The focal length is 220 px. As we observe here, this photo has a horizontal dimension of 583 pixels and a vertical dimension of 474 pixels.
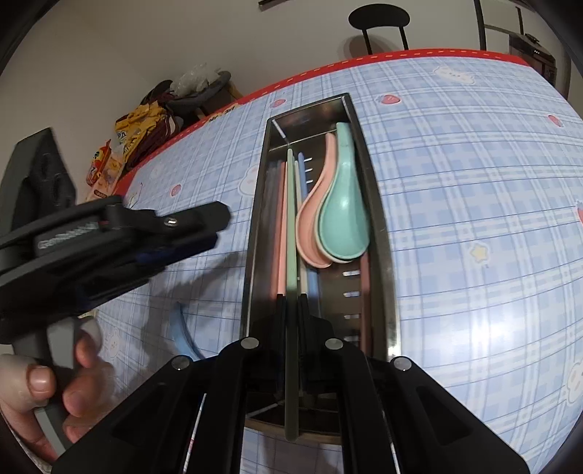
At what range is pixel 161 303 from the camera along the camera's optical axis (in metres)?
0.24

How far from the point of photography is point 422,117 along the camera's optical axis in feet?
0.61

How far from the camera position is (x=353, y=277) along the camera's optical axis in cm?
15.8

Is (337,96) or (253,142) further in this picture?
(253,142)

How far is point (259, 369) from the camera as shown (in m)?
0.07

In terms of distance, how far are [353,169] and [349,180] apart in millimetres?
11

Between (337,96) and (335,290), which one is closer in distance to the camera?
(335,290)

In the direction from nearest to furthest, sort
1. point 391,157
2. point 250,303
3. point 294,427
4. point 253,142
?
point 294,427, point 250,303, point 391,157, point 253,142

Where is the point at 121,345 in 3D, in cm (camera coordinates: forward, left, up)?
(25.8, 27.4, -16.6)

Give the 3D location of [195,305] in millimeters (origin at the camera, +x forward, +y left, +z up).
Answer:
(216, 100, -67)

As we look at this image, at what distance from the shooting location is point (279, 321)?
0.10 metres

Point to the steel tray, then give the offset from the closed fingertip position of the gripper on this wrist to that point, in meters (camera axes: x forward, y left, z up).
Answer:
[379, 204], offset (-0.001, -0.053, 0.060)

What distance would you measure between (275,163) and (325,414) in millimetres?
220

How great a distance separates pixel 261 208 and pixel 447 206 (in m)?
0.15

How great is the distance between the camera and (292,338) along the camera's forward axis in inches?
4.42

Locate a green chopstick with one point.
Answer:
(290, 219)

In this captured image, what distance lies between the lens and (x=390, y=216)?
0.16 meters

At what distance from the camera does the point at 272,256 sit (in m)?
0.17

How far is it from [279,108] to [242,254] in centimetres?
24.1
